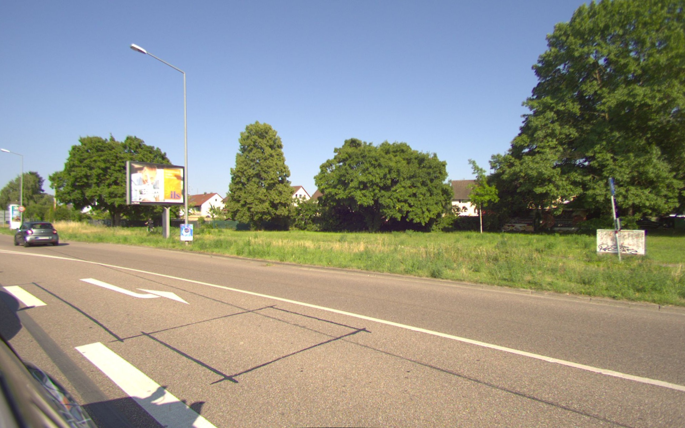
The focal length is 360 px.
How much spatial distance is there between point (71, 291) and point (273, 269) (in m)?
5.50

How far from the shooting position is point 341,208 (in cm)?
4576

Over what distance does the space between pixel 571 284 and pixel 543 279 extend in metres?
0.53

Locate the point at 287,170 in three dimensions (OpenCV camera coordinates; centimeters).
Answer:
(-714, -590, 5074)

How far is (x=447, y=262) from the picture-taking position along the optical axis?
10986 millimetres

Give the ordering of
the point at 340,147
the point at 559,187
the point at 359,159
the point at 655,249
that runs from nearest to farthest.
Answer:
1. the point at 655,249
2. the point at 559,187
3. the point at 359,159
4. the point at 340,147

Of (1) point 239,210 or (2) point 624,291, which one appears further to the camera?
(1) point 239,210

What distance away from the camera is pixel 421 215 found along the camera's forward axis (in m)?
36.0

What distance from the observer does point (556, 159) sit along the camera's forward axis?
30.7m

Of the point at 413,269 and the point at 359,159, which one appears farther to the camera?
the point at 359,159

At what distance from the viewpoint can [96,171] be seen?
5208cm

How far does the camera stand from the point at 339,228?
169ft

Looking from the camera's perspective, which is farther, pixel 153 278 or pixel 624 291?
pixel 153 278

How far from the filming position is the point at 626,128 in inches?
1186

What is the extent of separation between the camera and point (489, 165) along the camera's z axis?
113 ft

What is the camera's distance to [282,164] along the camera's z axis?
162ft

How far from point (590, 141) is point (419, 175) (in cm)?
1461

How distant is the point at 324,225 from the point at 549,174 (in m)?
28.7

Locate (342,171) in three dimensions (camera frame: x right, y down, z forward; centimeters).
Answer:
(54, -431, 3758)

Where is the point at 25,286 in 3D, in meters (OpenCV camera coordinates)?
(-7.27, 1.67, 8.29)

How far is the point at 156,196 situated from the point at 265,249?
14.6m

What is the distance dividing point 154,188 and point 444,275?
72.9 feet

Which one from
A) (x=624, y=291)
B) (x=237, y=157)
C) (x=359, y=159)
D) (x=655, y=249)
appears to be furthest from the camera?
(x=237, y=157)
